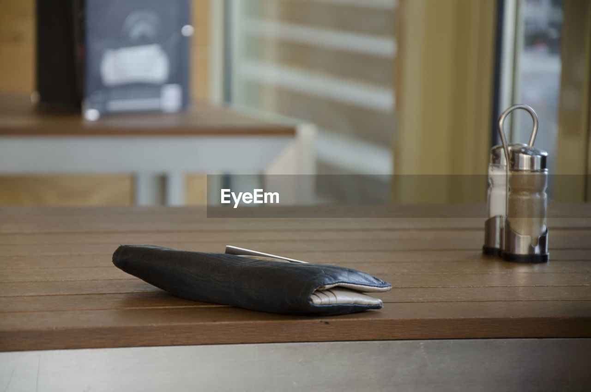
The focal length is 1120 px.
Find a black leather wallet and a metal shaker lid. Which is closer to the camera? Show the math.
Black leather wallet: at (252, 280), depth ≈ 82.5 cm
Metal shaker lid: at (527, 159), depth ≈ 95.3 cm
Comparison: 82.5 < 95.3
Closer: black leather wallet
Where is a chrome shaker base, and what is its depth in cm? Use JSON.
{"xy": [525, 248], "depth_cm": 99.1}
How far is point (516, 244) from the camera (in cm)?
99.3
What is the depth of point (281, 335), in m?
0.808
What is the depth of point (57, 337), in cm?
78.9
